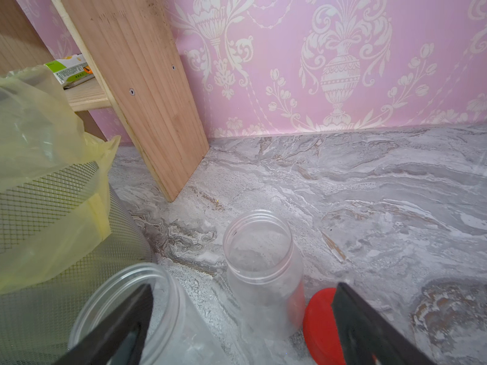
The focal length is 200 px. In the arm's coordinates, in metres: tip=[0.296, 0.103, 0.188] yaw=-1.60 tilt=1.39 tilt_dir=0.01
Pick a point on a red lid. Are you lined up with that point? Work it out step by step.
Red lid: at (320, 325)
Going straight down, the gripper lands: below the image
Offset right in the image ≈ 0.050 m
Offset up in the image ≈ 0.036 m
Image right, in the arm's axes = (cos(yaw), sin(yaw)) = (cos(-1.60), sin(-1.60)) = (-0.029, -1.000)
Image up, in the arm's axes = (-sin(yaw), cos(yaw)) = (1.000, -0.029)
Move = offset right × image right + offset up × image up = 0.050 × (-0.029, -1.000) + 0.036 × (1.000, -0.029) = (0.035, -0.051) m
Target = tip + move = (0.296, 0.103) + (0.035, -0.051) = (0.331, 0.052) m
Length of the move = √(0.035² + (-0.051)²) = 0.062 m
Lined up (within 0.02 m)? 0.062 ≥ 0.02, so no
